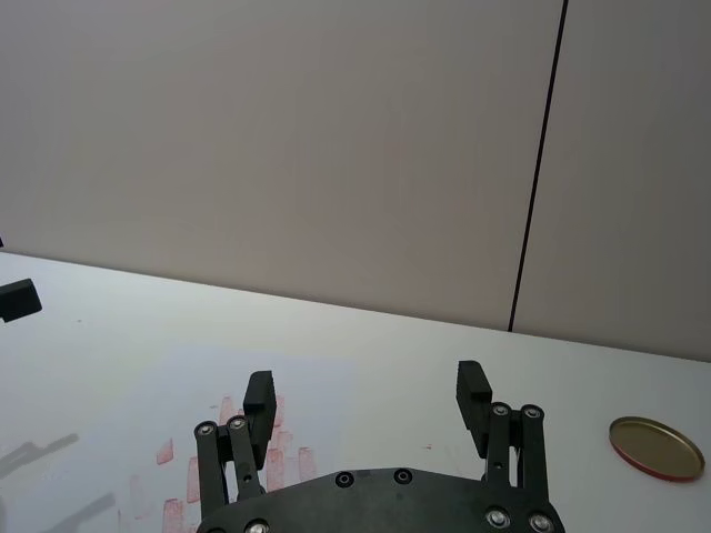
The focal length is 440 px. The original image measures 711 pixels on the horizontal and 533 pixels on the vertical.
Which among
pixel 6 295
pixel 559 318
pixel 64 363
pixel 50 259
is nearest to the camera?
pixel 6 295

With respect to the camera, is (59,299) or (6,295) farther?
(59,299)

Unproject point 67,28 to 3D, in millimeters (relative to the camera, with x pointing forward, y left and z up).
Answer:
(579, 389, 320)

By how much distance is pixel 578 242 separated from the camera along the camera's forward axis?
518mm

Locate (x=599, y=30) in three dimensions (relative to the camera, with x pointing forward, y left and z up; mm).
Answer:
(451, -252, 247)

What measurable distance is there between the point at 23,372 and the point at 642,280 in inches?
26.71

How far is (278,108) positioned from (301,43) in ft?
0.27

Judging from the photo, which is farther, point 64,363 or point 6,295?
point 64,363

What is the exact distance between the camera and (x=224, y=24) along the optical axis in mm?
543

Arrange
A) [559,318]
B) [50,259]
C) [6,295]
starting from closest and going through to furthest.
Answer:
[6,295] < [559,318] < [50,259]

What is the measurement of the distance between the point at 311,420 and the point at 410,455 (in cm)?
9.3

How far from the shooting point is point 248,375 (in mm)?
443

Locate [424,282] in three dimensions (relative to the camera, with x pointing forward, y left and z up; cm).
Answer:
(57.6, -8.8, -2.1)

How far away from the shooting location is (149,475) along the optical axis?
1.099 ft

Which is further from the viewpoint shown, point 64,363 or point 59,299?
point 59,299

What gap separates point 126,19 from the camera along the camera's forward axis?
55.4 cm

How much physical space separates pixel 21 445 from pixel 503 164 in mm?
545

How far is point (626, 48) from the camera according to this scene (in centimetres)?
45.1

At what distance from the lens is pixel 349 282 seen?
60.1cm

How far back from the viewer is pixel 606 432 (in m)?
0.40

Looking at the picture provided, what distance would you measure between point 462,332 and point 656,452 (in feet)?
0.74

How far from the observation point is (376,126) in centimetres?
53.6

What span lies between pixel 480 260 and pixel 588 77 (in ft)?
0.77
